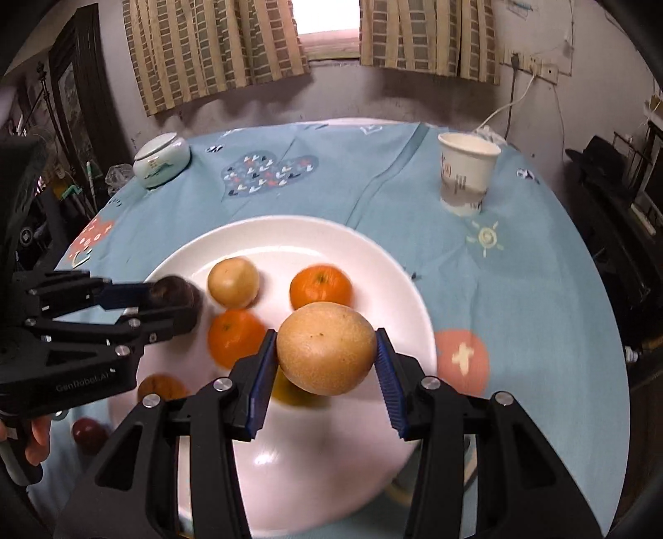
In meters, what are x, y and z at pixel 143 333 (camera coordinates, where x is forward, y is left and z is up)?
(0.102, 0.093, -0.032)

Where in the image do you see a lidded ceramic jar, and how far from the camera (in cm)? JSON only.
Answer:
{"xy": [162, 159], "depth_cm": 39.8}

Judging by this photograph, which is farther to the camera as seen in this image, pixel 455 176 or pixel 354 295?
pixel 455 176

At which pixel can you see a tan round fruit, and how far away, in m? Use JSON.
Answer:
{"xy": [327, 348], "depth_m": 0.096}

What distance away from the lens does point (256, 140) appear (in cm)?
46.2

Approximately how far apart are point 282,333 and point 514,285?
0.668 ft

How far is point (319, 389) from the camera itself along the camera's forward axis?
9.7 cm

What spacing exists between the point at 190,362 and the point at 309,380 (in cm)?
13.7

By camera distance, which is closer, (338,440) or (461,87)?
(338,440)

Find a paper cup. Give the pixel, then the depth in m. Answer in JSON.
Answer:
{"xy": [465, 178], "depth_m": 0.225}

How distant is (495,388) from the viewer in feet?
0.453

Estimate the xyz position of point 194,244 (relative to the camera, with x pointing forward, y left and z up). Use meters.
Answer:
(0.228, 0.132, 0.027)

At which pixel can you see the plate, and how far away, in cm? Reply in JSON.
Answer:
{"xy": [281, 240], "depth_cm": 23.5}

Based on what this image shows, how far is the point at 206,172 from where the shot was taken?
1.311 ft

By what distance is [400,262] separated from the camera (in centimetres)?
22.6

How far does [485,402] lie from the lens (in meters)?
0.067

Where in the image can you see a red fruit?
[89,433]

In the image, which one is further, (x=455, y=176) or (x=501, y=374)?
(x=455, y=176)

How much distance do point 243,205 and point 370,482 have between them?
326 millimetres

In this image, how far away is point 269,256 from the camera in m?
0.233

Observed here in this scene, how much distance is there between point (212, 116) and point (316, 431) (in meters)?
1.280

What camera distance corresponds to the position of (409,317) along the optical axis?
164mm
